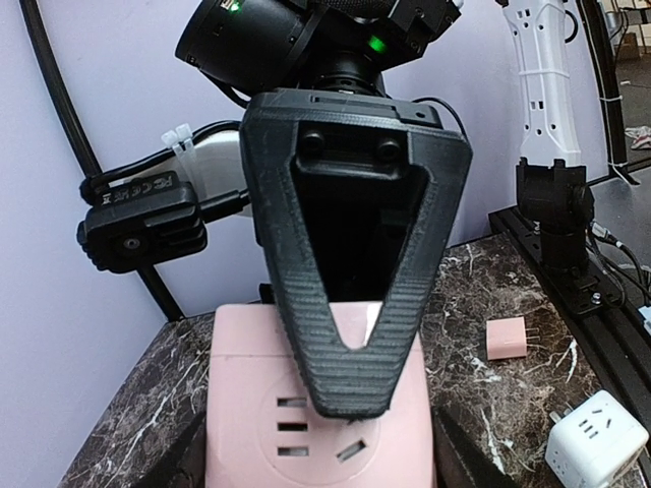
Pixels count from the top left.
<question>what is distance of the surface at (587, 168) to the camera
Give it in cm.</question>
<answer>Roughly 51.8cm</answer>
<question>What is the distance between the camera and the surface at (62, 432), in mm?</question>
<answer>Roughly 417mm</answer>
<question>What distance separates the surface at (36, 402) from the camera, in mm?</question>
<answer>Roughly 396mm</answer>
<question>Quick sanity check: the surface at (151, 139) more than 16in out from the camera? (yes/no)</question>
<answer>Yes</answer>
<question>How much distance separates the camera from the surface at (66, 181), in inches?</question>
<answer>Roughly 23.2in</answer>
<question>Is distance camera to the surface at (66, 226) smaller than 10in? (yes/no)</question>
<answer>No</answer>
